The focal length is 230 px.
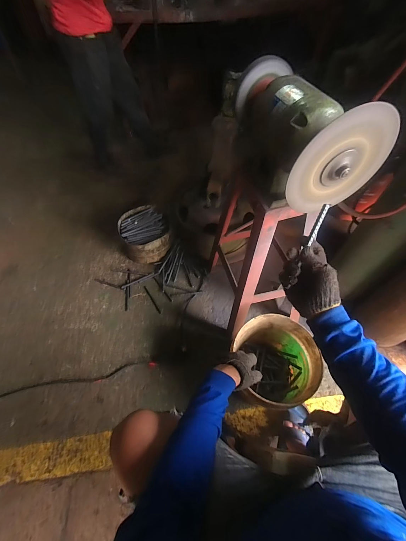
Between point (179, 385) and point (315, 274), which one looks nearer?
point (315, 274)

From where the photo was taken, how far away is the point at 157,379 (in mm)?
1004

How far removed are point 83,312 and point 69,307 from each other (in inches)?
2.99

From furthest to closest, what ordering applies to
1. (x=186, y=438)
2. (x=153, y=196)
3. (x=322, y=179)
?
(x=153, y=196) > (x=322, y=179) > (x=186, y=438)

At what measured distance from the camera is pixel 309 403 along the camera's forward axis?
0.961 meters

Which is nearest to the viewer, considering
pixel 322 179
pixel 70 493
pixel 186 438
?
pixel 186 438

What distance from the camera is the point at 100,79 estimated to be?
1.410 m

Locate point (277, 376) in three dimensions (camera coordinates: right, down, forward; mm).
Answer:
(305, 436, 965)

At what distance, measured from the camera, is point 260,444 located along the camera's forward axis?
924 millimetres

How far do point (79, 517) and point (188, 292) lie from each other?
0.913 m

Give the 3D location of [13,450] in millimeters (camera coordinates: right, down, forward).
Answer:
(-695, 661, 860)

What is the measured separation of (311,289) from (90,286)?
113.6cm

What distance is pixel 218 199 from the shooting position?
1109mm

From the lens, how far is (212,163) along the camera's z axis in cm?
109.7

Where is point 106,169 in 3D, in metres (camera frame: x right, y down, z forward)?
(-0.710, -0.739, 1.720)

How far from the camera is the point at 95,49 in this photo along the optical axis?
1.316 meters

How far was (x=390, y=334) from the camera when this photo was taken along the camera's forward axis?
3.134ft

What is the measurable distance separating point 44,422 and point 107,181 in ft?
4.894

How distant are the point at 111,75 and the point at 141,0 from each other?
0.593m

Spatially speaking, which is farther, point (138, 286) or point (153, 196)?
point (153, 196)

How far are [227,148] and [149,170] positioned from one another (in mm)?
987

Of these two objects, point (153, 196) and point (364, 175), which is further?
point (153, 196)

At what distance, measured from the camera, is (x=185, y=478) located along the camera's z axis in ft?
1.293
